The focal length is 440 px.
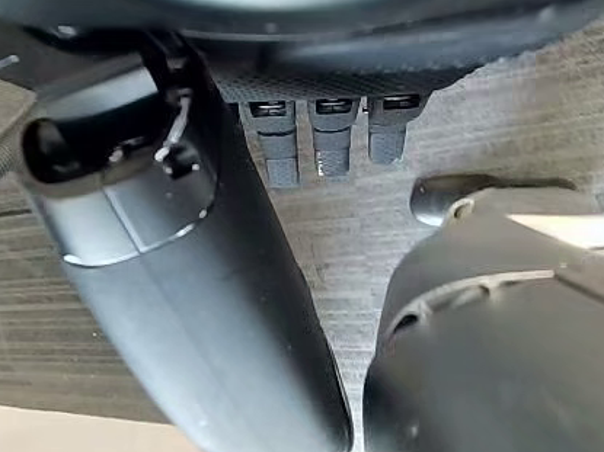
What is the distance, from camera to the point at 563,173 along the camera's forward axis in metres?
0.56

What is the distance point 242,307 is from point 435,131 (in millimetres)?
555

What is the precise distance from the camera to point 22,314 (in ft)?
2.89

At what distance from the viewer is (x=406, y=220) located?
0.62m

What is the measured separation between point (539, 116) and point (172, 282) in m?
0.59

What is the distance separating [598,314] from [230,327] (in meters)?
0.12

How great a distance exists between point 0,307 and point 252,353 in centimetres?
104.3

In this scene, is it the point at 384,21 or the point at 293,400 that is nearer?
the point at 384,21

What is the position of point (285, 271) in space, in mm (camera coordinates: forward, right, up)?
(80, -3, -8)

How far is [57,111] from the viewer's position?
5.7 centimetres

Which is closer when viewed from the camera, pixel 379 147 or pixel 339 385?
pixel 339 385

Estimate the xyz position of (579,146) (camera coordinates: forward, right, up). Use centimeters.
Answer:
(54.6, 33.2, 9.7)

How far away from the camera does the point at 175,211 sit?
0.06 meters

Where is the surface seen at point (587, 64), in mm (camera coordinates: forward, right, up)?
(521, 327, 187)

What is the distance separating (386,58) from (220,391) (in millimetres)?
62

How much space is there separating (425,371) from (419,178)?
0.48 m

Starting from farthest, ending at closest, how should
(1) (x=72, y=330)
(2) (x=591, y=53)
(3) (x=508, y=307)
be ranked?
(1) (x=72, y=330)
(2) (x=591, y=53)
(3) (x=508, y=307)

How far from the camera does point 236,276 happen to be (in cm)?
7.0

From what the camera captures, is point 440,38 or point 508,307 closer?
point 440,38

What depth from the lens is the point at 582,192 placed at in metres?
0.56

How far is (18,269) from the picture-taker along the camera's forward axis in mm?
859

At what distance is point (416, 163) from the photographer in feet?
1.96

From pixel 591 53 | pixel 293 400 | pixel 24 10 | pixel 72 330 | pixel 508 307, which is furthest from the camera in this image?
pixel 72 330
